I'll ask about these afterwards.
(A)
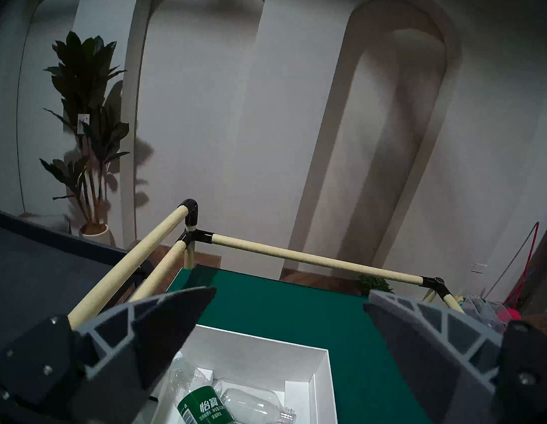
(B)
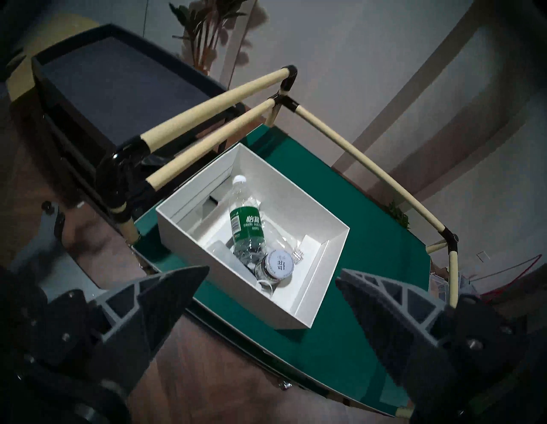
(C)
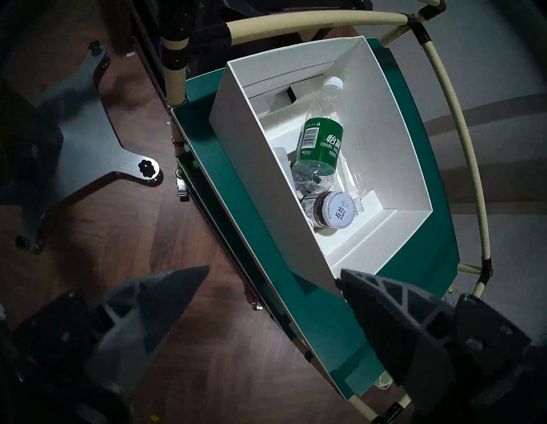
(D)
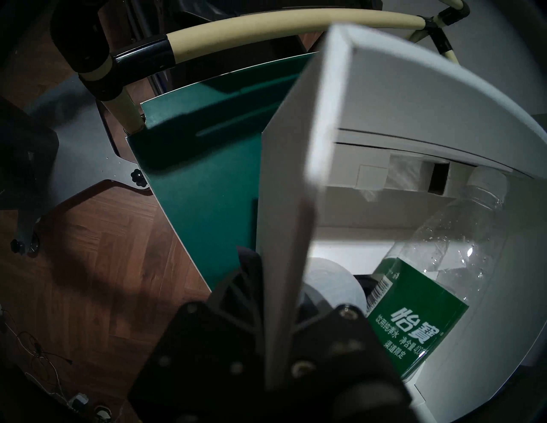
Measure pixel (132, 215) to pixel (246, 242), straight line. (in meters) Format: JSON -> {"value_m": 0.86}
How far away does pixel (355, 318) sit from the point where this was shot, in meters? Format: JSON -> {"value_m": 0.06}
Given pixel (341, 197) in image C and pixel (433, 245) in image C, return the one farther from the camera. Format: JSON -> {"value": "pixel (433, 245) in image C"}
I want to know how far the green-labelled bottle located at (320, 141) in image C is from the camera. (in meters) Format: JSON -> {"value_m": 0.28}
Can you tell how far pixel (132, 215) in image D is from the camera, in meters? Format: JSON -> {"value_m": 0.91}
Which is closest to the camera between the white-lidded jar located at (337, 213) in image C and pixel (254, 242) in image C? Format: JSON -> {"value": "white-lidded jar located at (337, 213) in image C"}
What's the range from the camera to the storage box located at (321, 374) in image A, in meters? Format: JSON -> {"value_m": 0.36}
